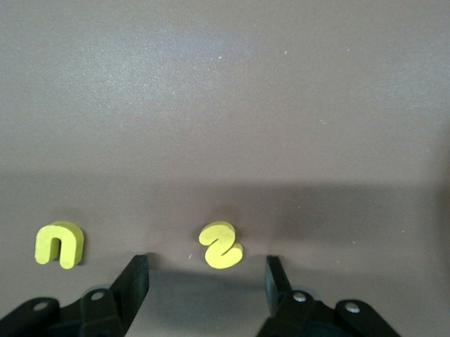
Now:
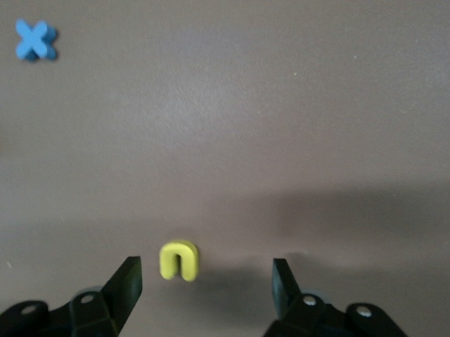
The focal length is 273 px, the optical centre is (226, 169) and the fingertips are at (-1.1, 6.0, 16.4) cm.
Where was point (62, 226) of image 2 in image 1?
out of view
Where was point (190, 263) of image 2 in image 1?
[70, 249]
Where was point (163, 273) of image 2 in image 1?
[37, 257]
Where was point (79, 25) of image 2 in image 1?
out of view
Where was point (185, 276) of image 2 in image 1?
[62, 264]
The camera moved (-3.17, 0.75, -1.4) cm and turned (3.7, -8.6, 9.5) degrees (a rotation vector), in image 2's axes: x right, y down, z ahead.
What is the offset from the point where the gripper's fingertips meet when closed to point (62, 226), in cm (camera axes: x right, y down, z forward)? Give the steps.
Same point in image 1: out of view, so can't triangulate
Depth by eye ≈ 19.9 cm
Right of the camera ≈ -12.1 cm
Down from the camera ≈ 4.2 cm
Offset = (right, down, depth) - fingertips = (-12.1, 4.2, 19.9) - (-1.1, 6.0, 16.4) = (-11.0, -1.8, 3.5) cm
Would the fingertips close on that exact spot? no
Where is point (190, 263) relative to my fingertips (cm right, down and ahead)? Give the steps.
Same point in image 1: (70, 249)
Lens distortion: small
Corrected for the turn = (70, 249) rotated by (-3.7, 8.6, -9.5) degrees = (133, 283)
Parallax in x = 133 - 190 = -57 px
Pixels from centre = 133 - 226 = -93 px
Depth = (focal length * move right - pixels from centre * move ahead) / parallax = (273 * (-3.17) - (-93) * (-1.4)) / (-57) = (-865.41 - 130.2) / (-57) = -995.61 / (-57) = 17.5 cm
Right of the camera = (x - centre x) * depth / focal length = (190 - 226) * 17.5 / 273 = -2.3 cm
Down from the camera = (y - centre y) * depth / focal length = (263 - 169) * 17.5 / 273 = 6.0 cm
Offset = (right, down, depth) - fingertips = (-2.3, 6.0, 17.5) - (-1.1, 6.0, 16.4) = (-1.2, 0.0, 1.1) cm
Would the fingertips close on that exact spot? maybe
